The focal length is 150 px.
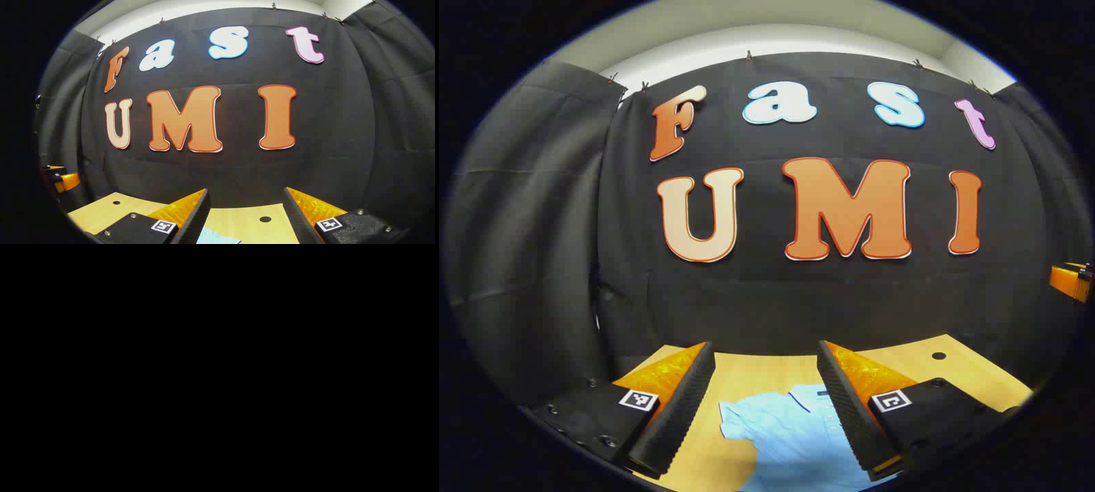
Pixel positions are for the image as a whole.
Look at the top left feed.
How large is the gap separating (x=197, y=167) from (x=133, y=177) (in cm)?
42.7

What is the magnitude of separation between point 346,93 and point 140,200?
1325 mm

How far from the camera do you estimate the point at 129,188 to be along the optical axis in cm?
67.3

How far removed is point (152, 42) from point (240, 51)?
468mm

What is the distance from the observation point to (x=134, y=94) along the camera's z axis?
24.03 inches

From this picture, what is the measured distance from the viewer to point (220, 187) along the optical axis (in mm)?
611

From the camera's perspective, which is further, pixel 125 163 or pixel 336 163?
pixel 125 163

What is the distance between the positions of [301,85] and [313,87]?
64mm

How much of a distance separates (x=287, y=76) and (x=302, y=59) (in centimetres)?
14.1

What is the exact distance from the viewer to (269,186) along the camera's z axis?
0.580 m

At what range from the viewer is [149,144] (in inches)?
24.58

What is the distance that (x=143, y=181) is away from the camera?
0.661 metres

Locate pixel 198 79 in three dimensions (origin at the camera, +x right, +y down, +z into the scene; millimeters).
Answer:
(-84, -200, 573)

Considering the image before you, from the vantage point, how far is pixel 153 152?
0.626 meters

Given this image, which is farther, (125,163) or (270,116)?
(125,163)

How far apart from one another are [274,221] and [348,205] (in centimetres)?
43.8

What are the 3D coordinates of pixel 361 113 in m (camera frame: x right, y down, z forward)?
(0.682, -0.058, 0.426)

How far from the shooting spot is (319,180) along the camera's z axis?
0.518 metres

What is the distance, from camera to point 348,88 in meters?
0.454

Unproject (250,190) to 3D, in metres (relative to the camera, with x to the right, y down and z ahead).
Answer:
(0.144, 0.366, 0.594)
